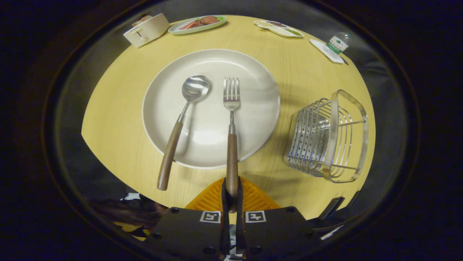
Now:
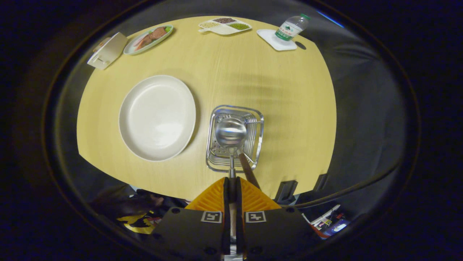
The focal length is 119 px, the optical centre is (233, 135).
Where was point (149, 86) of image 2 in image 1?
[206, 59]
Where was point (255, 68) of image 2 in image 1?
[321, 73]
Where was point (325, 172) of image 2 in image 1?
[360, 188]
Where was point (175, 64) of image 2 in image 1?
[240, 47]
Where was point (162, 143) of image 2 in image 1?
[211, 136]
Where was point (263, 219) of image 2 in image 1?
on the gripper
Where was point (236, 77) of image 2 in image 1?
[308, 76]
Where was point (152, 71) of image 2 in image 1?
[208, 48]
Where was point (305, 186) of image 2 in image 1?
[345, 203]
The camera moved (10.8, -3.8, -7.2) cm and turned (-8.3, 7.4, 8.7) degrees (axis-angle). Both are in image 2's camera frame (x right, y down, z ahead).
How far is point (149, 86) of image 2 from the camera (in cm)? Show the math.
In image 1: (206, 59)
Lens distortion: too large to triangulate
Depth ≈ 21.1 cm
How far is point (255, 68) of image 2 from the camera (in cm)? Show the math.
In image 1: (321, 73)
Lens distortion: too large to triangulate
Depth ≈ 26.1 cm
